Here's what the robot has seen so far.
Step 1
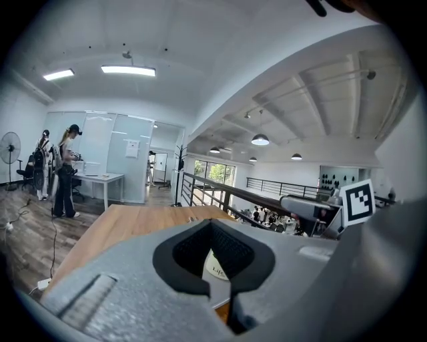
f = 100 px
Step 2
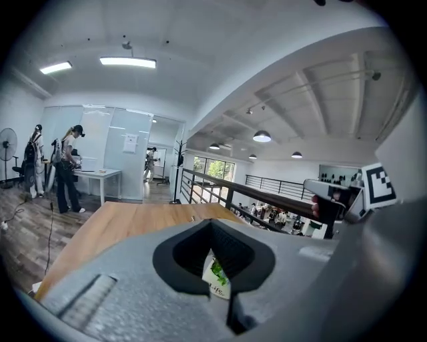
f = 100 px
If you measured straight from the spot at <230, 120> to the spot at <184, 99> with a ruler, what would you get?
approximately 2.41 m
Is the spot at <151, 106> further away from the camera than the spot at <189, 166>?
nope
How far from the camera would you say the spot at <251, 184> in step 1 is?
approximately 7.52 m
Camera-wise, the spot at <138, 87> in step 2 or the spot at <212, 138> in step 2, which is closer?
the spot at <138, 87> in step 2
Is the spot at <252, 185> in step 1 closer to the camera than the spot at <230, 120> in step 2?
nope
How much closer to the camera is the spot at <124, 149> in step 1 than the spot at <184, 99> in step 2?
0.49 m
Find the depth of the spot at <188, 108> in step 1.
approximately 2.92 m
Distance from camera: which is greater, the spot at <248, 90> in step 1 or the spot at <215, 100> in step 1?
the spot at <215, 100> in step 1
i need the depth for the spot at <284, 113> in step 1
approximately 3.19 m
